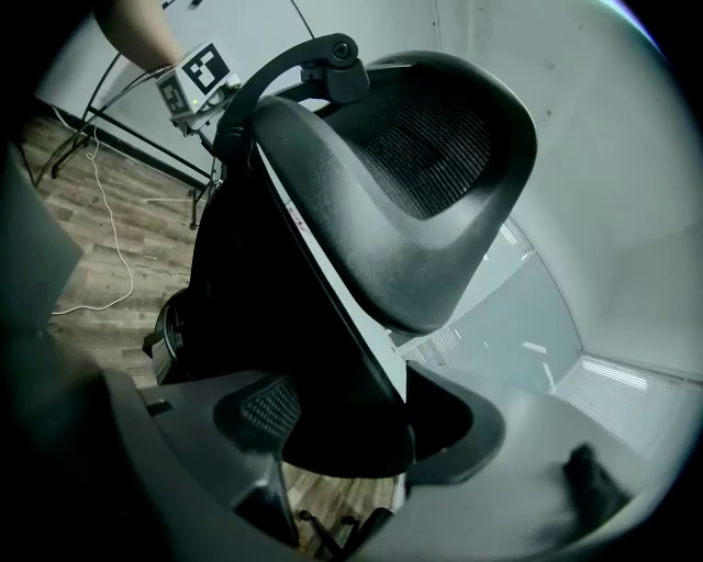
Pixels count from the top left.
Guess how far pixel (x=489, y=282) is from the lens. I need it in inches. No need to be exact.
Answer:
50
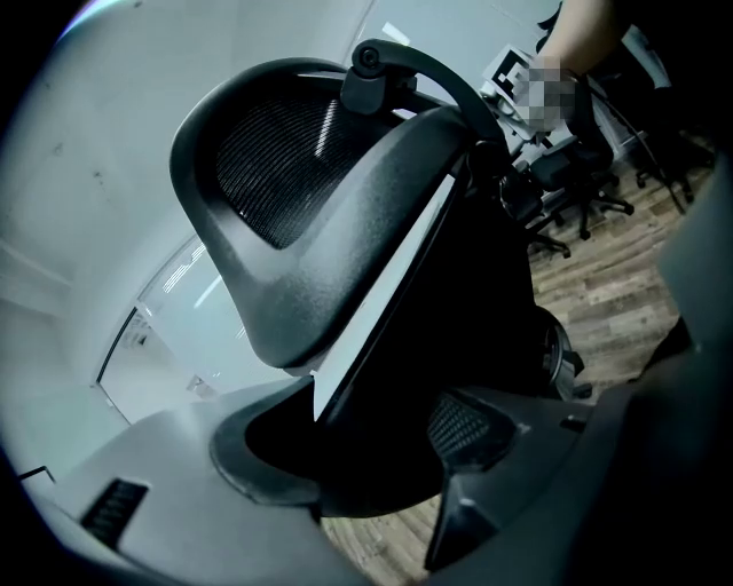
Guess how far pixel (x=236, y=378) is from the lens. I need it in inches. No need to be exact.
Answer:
41
